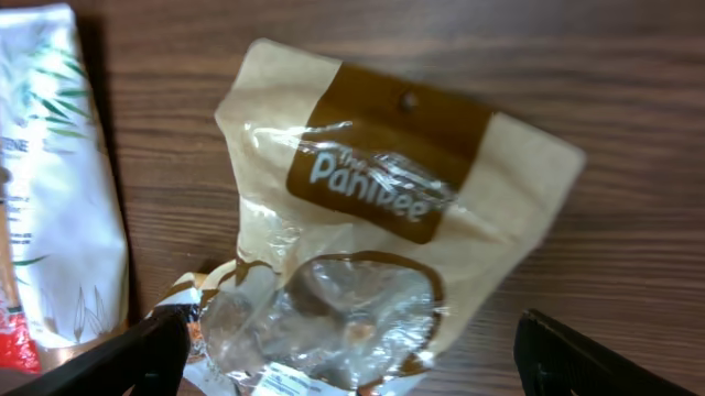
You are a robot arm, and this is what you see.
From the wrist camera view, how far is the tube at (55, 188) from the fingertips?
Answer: 188 mm
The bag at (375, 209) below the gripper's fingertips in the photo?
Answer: no
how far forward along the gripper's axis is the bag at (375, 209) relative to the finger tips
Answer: 59 mm
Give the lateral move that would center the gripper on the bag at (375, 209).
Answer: 10 mm right
